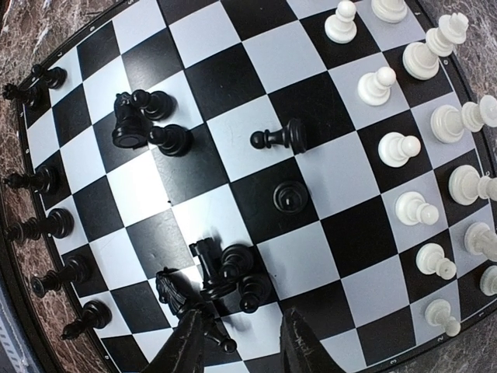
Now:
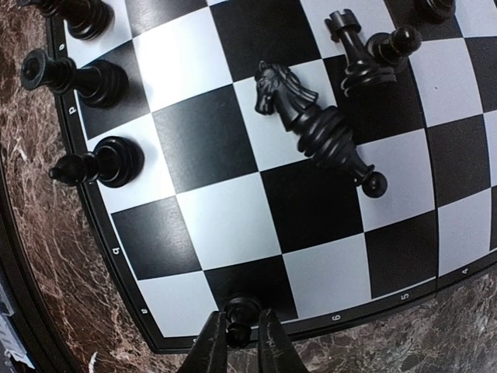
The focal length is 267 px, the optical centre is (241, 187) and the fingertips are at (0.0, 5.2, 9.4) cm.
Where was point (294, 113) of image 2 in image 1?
[175, 309]
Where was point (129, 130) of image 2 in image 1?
[99, 298]
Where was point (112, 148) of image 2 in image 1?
[92, 311]
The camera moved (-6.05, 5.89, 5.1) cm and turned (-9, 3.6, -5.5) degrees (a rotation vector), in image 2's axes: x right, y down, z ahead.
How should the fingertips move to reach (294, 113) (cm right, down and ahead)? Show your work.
In image 1: (175, 309)
Lens distortion: too large to triangulate
Depth ~ 7.4 cm
Right of the camera = (x - centre x) * depth / focal length = (294 - 241) * 7.4 / 267 = 1.5 cm
Down from the camera = (y - centre y) * depth / focal length = (113 - 187) * 7.4 / 267 = -2.1 cm
Offset = (right, down, depth) - fingertips = (1.5, -2.1, 7.4) - (0.0, 5.2, 9.4) = (1.5, -7.3, -2.0) cm
If I closed now, would that point be between the fingertips? no
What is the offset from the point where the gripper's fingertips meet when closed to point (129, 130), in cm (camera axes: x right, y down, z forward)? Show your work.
In image 1: (99, 298)
Lens distortion: too large to triangulate
Depth ~ 9.3 cm
Right of the camera ~ -4.2 cm
Down from the camera ~ -2.1 cm
Offset = (right, down, depth) - fingertips = (-4.2, -2.1, 9.3) - (0.0, 5.2, 9.4) = (-4.2, -7.3, -0.1) cm
If I closed now, would that point be between the fingertips? no
